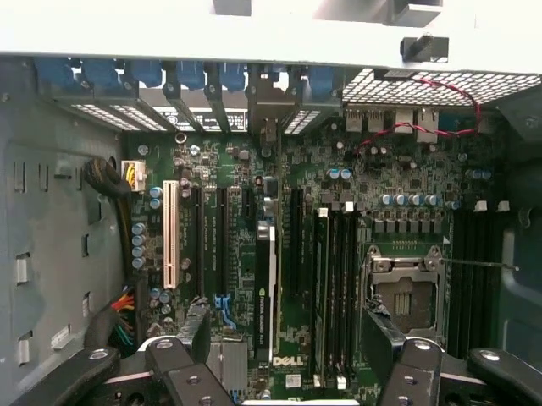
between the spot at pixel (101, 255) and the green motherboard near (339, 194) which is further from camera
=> The green motherboard near (339, 194)
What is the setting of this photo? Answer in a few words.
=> Inside an open desktop computer case
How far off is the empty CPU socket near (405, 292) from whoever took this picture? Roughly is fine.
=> 29 centimeters
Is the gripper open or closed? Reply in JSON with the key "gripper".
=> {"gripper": "open"}
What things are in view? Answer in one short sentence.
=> There is a green Dell motherboard with a CPU socket, memory slots, expansion slots, a fitted card and cables, in a metal case, with black gripper fingers in front.
